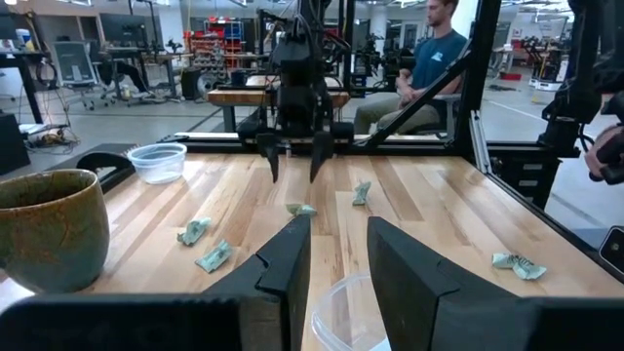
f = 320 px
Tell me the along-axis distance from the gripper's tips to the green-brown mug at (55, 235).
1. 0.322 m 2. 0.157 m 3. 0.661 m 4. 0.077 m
2.
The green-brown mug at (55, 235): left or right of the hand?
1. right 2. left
2.
